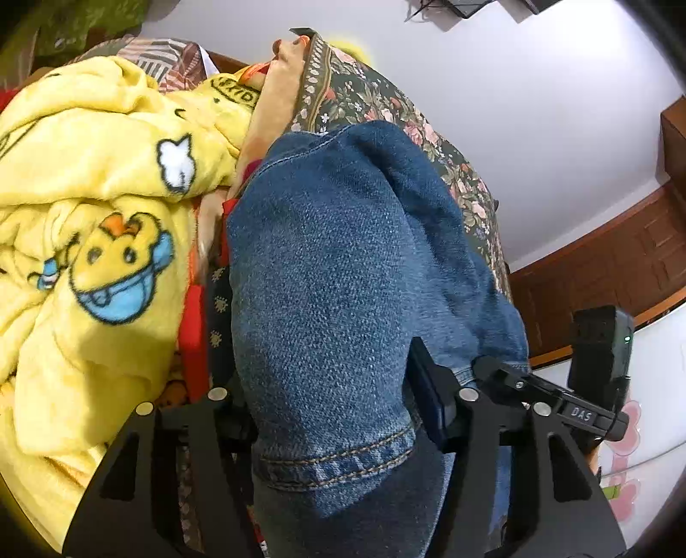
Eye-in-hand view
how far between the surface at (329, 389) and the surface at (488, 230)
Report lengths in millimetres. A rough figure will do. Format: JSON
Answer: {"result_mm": 515}
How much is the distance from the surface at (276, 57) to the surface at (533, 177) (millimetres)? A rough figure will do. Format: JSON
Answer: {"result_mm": 1645}
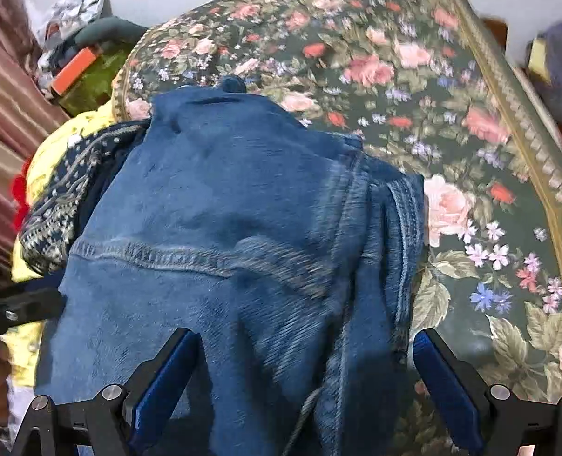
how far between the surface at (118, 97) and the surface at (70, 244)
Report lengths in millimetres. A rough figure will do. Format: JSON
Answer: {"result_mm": 370}
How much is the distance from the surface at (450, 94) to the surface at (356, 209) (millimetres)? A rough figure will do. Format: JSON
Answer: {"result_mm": 257}
